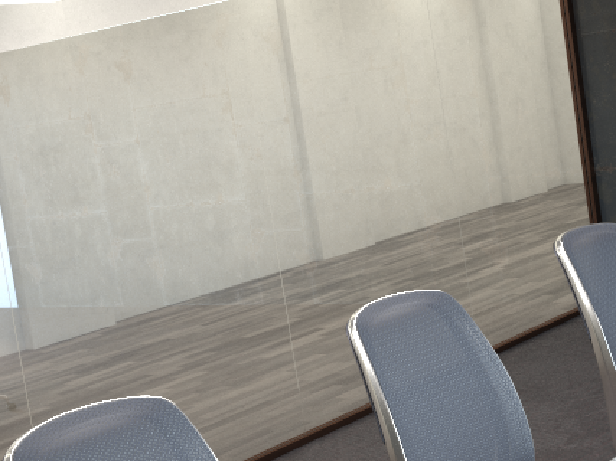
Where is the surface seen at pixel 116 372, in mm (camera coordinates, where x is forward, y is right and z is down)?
(5400, -807, 597)

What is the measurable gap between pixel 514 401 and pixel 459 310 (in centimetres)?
26

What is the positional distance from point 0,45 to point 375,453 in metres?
2.49

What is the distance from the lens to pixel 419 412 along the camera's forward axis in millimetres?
2873

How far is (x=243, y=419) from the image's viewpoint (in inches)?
234

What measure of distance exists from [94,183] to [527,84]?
355cm

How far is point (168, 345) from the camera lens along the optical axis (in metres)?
5.62

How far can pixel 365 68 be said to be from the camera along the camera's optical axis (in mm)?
6767

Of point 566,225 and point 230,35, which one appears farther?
point 566,225

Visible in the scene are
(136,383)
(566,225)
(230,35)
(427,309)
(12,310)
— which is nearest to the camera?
(427,309)

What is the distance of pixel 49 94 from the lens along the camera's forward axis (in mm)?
5202

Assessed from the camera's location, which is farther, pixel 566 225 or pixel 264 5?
pixel 566 225

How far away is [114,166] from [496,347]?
3002 mm

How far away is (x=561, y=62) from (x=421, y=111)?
5.34 ft

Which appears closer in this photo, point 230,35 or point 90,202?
point 90,202

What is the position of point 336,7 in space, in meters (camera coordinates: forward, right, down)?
(6.61, 0.15, -1.16)

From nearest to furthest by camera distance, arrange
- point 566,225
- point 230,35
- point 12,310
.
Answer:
point 12,310 → point 230,35 → point 566,225

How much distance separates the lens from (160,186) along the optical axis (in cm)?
564

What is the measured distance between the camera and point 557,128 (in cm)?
824

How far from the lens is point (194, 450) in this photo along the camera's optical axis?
241cm

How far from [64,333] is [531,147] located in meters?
3.79

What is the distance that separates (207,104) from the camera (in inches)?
231

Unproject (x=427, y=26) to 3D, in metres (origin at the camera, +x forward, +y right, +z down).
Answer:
(7.21, 0.68, -1.16)
